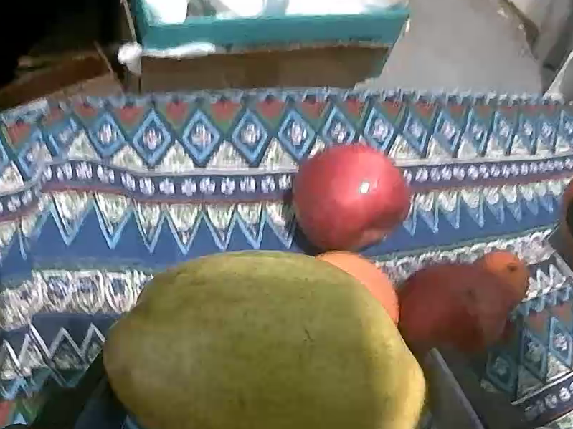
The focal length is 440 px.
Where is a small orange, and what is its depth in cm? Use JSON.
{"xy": [370, 266], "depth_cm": 23.8}
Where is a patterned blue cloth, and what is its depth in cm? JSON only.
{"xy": [79, 199], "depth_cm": 24.9}
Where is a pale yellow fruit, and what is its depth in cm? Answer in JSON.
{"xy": [266, 367], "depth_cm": 8.3}
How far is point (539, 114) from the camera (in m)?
0.41
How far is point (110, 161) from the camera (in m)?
0.28
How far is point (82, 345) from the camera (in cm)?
21.0
